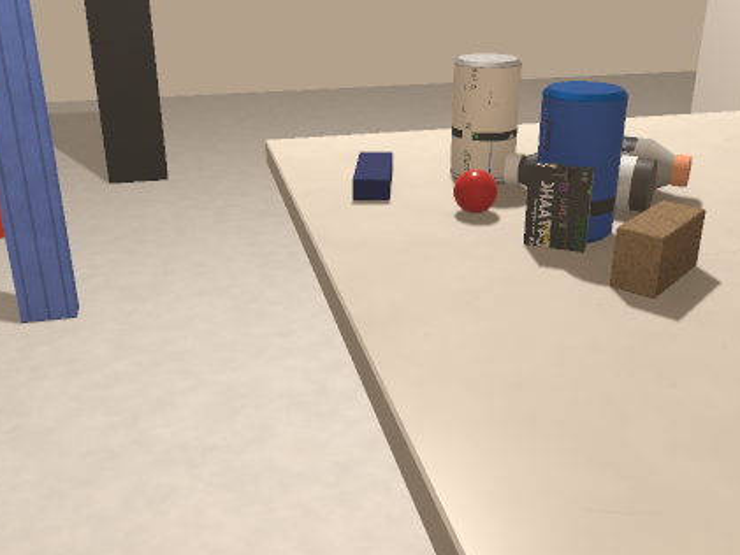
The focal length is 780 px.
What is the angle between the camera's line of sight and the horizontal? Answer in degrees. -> 24 deg
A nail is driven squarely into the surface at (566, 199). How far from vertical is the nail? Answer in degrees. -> 90 deg
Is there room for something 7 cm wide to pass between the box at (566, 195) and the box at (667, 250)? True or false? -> false
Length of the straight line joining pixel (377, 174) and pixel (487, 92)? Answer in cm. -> 13 cm
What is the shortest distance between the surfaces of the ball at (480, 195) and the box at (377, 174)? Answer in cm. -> 6 cm
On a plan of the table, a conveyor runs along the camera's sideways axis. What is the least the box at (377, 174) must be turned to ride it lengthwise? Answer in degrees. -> 87 deg
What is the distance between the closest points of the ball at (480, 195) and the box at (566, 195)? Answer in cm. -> 6 cm
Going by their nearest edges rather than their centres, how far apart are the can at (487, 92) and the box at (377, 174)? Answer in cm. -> 6 cm
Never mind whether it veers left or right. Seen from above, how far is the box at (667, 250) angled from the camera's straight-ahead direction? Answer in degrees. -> 41 deg
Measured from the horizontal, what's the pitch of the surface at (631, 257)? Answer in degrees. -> 90 deg
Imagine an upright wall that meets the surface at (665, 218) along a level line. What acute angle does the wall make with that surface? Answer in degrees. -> 90 deg
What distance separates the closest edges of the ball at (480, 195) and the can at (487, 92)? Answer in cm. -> 6 cm
